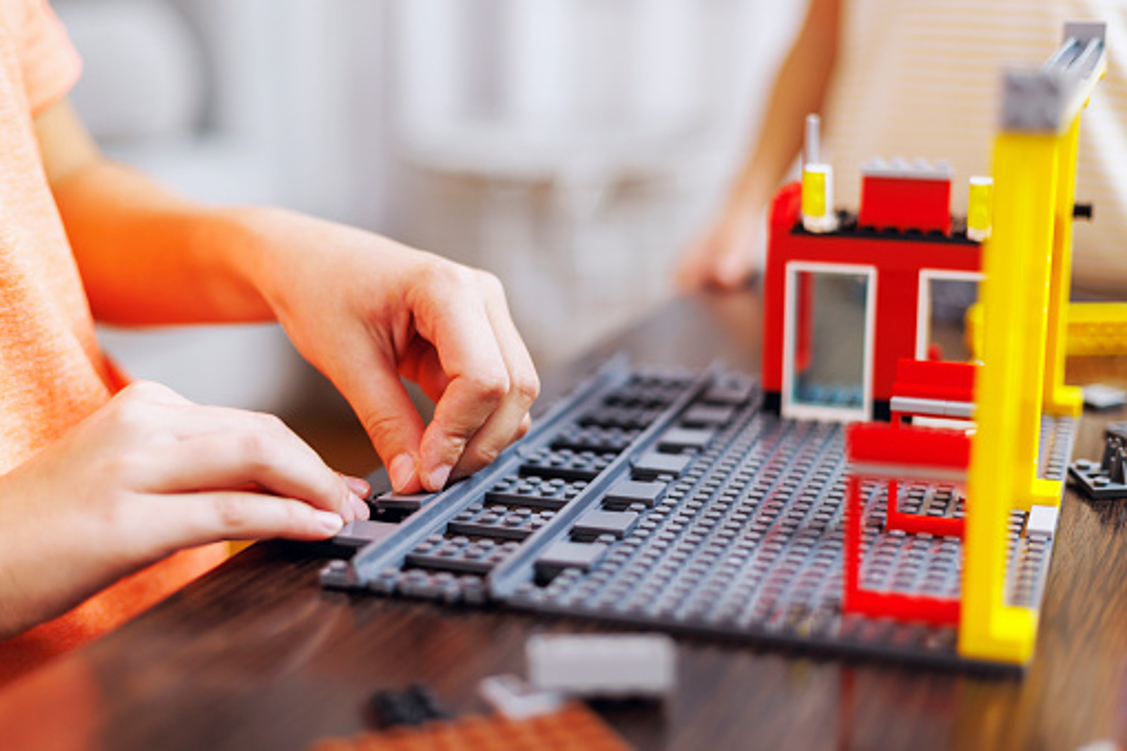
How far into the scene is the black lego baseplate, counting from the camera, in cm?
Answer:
50.4 centimeters.
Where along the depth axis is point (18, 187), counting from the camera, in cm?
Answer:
59.0 centimeters.
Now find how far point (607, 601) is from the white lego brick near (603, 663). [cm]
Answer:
3.7 centimeters.
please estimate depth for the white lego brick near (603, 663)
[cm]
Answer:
42.5 centimeters.
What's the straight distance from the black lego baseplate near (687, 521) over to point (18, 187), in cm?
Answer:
23.1 centimeters.
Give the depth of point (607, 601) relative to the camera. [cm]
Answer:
46.1 centimeters.
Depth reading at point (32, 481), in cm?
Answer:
47.7 centimeters.
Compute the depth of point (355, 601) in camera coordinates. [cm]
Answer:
47.3 centimeters.
